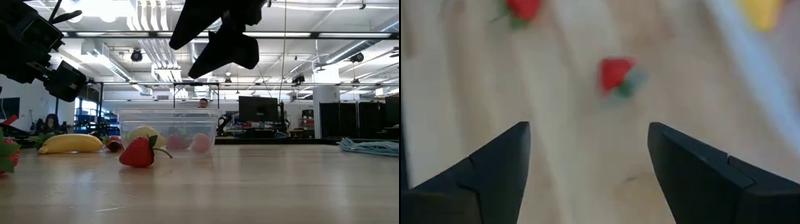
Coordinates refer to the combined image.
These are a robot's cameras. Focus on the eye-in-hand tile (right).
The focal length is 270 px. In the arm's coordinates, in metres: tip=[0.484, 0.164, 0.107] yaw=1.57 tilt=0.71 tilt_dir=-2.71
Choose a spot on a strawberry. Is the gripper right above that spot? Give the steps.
Strawberry: at (615, 74)
Going straight down, the gripper lands at: (632, 148)
Error right in the picture ≈ -0.007 m
Error up in the picture ≈ 0.053 m
Picture right, in the arm's axes = (cos(yaw), sin(yaw)) = (cos(1.57), sin(1.57)) = (0.001, 1.000)
Picture up, in the arm's axes = (-sin(yaw), cos(yaw)) = (-1.000, 0.001)
Move = error right × picture right + error up × picture up = -0.007 × (0.001, 1.000) + 0.053 × (-1.000, 0.001) = (-0.053, -0.007) m
New position = tip + move = (0.484, 0.164) + (-0.053, -0.007) = (0.431, 0.157) m
Distance to move = √((-0.053)² + (-0.007)²) = 0.053 m
Lined up (within 0.02 m)? 0.053 ≥ 0.02, so no
